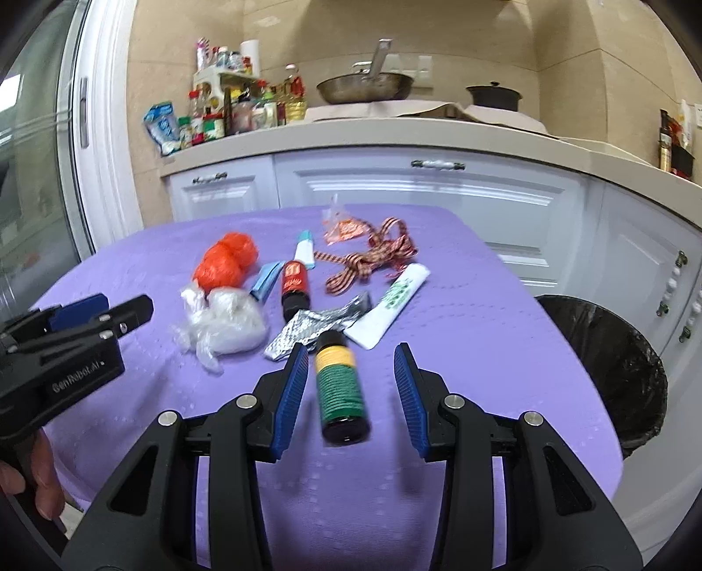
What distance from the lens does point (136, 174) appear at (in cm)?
55.6

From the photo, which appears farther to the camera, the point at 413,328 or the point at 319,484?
the point at 413,328

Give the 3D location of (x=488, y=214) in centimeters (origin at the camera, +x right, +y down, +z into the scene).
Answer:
(31.9, -16.1, 56.3)

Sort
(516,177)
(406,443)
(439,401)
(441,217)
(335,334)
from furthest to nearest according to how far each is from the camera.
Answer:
(516,177) > (441,217) > (335,334) > (406,443) > (439,401)

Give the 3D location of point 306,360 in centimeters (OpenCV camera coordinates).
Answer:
(-2.0, 3.5, 11.7)

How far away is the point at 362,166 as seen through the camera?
1.863 ft

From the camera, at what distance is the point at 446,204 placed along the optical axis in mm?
575

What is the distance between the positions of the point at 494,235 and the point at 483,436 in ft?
2.07

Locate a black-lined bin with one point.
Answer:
[614, 364]

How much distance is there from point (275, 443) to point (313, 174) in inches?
24.54

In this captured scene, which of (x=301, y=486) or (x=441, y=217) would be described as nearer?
(x=301, y=486)

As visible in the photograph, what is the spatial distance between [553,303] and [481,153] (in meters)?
0.35

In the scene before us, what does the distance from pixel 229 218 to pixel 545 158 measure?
2.272 ft

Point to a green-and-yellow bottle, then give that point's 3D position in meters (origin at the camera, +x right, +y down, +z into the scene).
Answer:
(341, 390), at (-0.005, 0.051, 0.121)

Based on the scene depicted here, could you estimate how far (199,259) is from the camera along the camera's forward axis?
31.9 centimetres

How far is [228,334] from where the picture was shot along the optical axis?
0.16 m

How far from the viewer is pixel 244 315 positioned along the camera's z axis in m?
0.17

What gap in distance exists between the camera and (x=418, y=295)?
0.22 m

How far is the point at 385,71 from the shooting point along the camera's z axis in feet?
2.64
